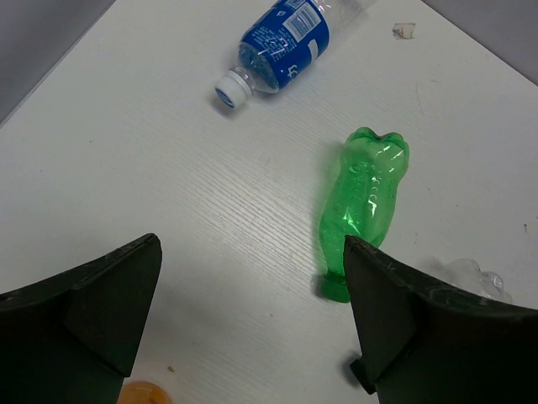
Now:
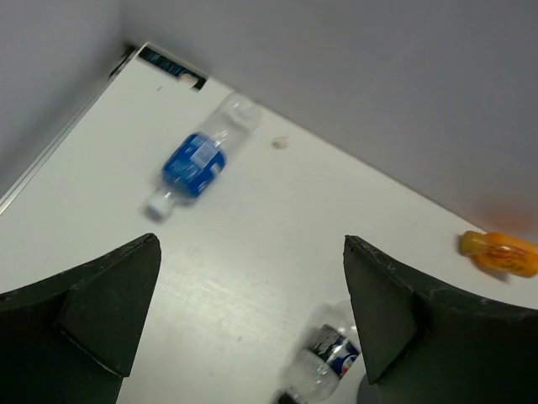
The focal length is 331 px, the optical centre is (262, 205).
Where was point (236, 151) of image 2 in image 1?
[342, 32]
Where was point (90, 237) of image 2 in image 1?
[143, 123]
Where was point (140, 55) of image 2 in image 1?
out of view
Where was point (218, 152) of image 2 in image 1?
[321, 23]
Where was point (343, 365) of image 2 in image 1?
hidden
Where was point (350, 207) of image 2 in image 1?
[488, 134]
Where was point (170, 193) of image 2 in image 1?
[247, 76]
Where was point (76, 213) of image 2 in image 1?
[128, 90]
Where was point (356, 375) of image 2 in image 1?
hidden
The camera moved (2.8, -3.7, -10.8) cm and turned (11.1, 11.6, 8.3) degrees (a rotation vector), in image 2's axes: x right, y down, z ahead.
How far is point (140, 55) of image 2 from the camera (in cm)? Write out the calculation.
Match in image 1: out of view, so can't triangulate
Estimated depth ≈ 51.6 cm
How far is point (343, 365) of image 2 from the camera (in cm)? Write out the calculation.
Match in image 1: hidden, so can't triangulate
Estimated depth ≈ 39.0 cm
